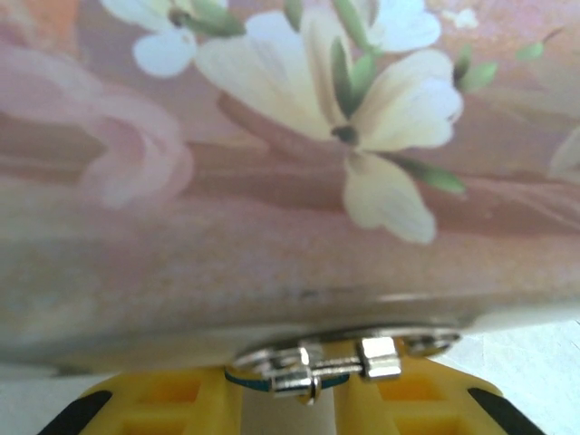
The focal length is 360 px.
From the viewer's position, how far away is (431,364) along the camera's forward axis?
7.1cm

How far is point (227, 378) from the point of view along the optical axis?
0.068 metres

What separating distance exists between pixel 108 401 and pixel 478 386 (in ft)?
0.214

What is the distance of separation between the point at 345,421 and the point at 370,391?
17mm

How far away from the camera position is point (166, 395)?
7.1 centimetres

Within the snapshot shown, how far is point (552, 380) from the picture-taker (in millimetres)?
121

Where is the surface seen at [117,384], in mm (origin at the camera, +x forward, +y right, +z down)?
(65, -31, 31)

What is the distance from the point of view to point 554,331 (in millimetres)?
127

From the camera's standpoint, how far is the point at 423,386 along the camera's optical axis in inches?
2.72

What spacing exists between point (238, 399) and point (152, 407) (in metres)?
0.027

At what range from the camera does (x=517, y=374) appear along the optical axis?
0.119 m

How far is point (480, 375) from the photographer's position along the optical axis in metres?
0.116

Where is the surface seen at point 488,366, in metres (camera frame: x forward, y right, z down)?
(0.117, 0.068, 0.049)

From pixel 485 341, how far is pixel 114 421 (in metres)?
0.116

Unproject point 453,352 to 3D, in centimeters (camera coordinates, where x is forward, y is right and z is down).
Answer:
(11.6, 5.6, 4.4)

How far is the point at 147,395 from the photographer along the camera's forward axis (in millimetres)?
65
